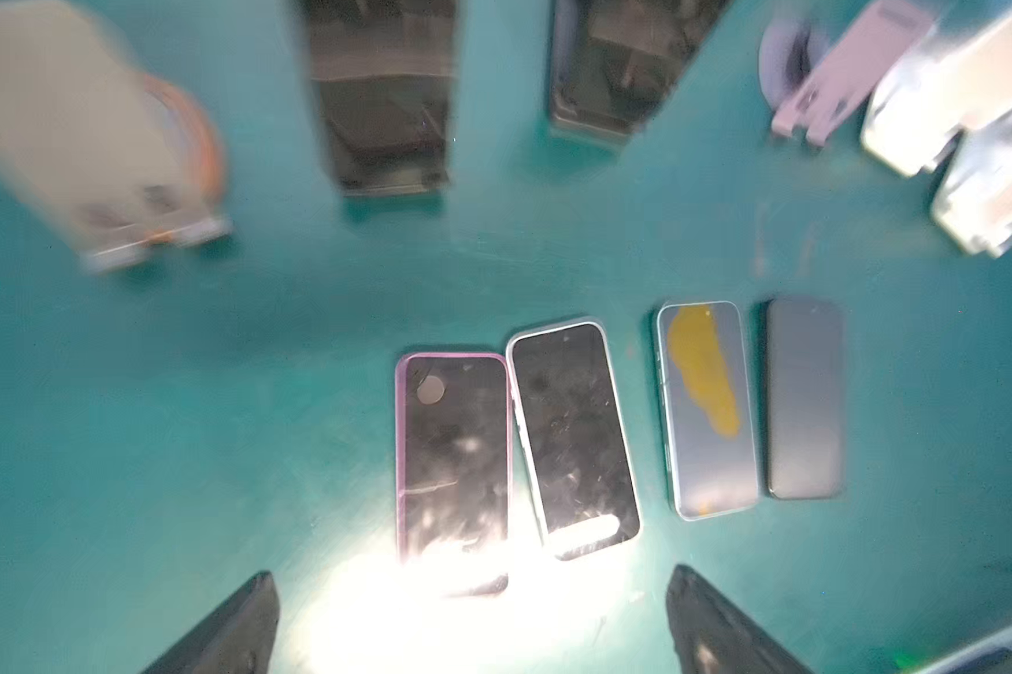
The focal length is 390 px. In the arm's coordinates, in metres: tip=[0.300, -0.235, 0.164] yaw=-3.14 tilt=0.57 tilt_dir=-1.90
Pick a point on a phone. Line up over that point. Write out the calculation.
Phone: at (564, 386)
Spot straight below the gripper: (421, 453)
Gap right in the picture ≈ 0.094 m
Gap up in the picture ≈ 0.038 m
Picture right, in the arm's axes = (cos(yaw), sin(yaw)) = (cos(-3.14), sin(-3.14)) = (-1.000, -0.002)
Picture up, in the arm's axes = (-sin(yaw), cos(yaw)) = (0.002, -1.000)
Move = gap right × picture right + gap up × picture up = 0.094 × (-1.000, -0.002) + 0.038 × (0.002, -1.000) = (-0.094, -0.038) m
Goal = tip + move = (0.300, -0.235) + (-0.094, -0.038) = (0.206, -0.273) m
Distance to move = √((-0.094)² + (-0.038)²) = 0.101 m
Lined up before the move (within 0.02 m)? 0.101 ≥ 0.02, so no
